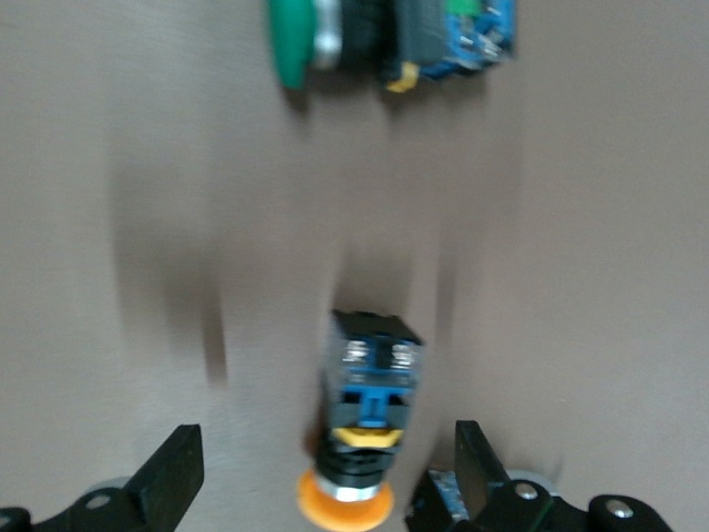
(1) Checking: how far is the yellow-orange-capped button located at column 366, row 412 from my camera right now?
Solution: 152 millimeters
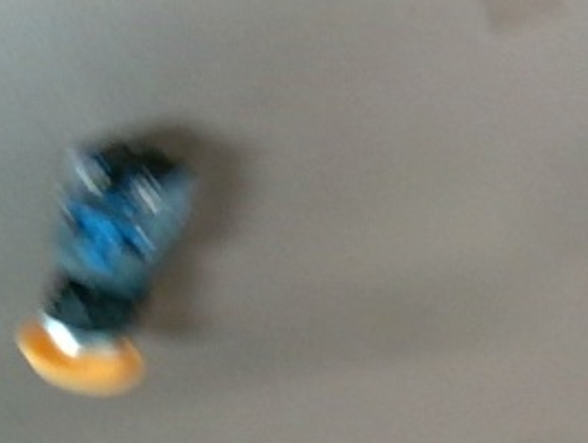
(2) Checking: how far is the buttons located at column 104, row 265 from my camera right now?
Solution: 283 millimeters
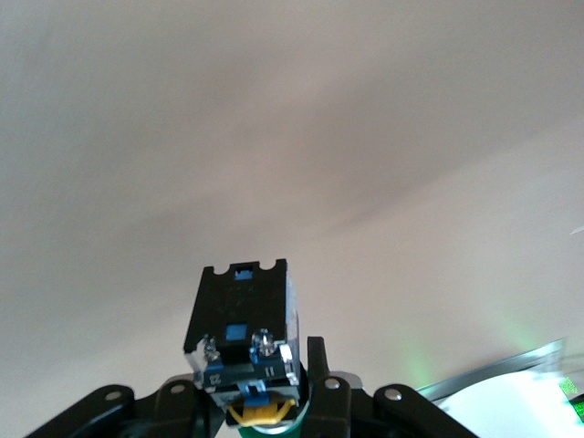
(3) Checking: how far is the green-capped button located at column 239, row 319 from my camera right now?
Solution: 104 millimeters
